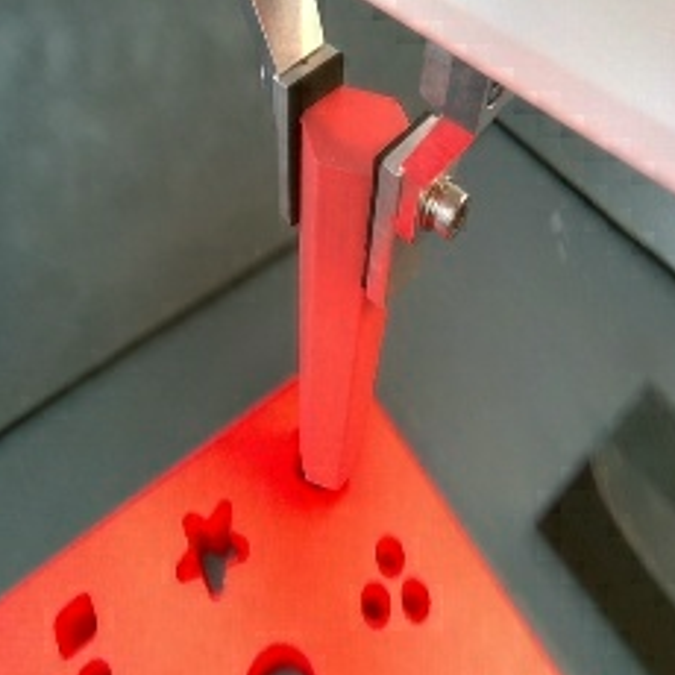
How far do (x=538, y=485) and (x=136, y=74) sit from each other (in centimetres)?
36.4

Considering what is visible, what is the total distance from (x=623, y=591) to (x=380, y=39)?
0.37 meters

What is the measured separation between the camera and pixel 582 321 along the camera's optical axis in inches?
15.18

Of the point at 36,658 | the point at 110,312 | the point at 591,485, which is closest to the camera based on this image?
the point at 36,658

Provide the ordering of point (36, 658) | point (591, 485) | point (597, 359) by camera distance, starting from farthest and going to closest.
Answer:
1. point (597, 359)
2. point (591, 485)
3. point (36, 658)

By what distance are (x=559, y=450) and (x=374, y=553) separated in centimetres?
16.5

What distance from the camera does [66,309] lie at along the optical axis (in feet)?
1.06

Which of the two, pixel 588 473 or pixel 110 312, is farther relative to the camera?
pixel 110 312

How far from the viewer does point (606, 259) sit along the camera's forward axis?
1.372ft

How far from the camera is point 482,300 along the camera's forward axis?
392 mm

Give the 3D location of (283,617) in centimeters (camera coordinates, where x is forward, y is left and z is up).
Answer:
(22.7, 2.7, -10.4)

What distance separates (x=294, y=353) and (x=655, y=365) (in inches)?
11.14

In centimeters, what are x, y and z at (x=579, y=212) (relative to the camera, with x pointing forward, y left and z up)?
(44.6, -23.1, 9.0)

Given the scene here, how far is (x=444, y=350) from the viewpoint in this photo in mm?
367

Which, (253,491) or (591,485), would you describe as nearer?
(253,491)

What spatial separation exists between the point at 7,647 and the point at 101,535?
0.05 meters

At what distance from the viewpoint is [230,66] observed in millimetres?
367

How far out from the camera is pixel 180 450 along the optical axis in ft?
1.04

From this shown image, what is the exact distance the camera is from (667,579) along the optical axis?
0.944 feet

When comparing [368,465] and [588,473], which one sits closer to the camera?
[368,465]

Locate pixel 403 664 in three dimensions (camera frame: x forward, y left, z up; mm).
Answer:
(220, -31, -117)

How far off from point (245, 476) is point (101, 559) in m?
0.08

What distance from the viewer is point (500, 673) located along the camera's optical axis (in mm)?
220
